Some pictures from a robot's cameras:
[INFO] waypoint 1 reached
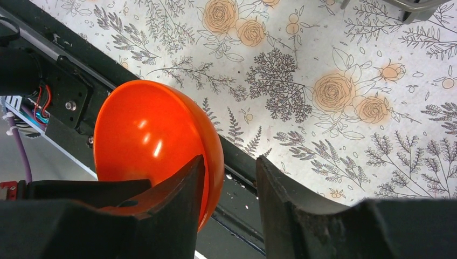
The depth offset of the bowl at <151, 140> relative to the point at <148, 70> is -98 mm.
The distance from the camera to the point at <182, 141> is 174 mm.
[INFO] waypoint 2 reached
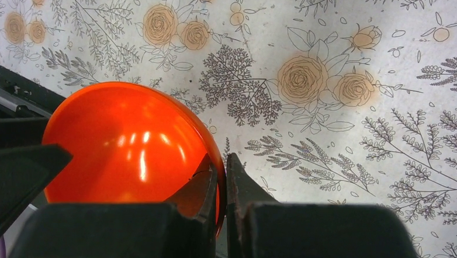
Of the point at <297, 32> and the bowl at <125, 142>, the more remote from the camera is the point at <297, 32>.
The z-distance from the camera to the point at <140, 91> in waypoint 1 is 157 mm.
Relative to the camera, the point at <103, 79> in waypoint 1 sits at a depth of 312 mm.
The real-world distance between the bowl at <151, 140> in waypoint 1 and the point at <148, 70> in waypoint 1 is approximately 134 mm.
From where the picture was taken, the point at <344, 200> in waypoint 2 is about 210 mm away.
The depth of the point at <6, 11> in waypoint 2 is 315 mm.
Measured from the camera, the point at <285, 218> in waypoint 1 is 66 mm away.
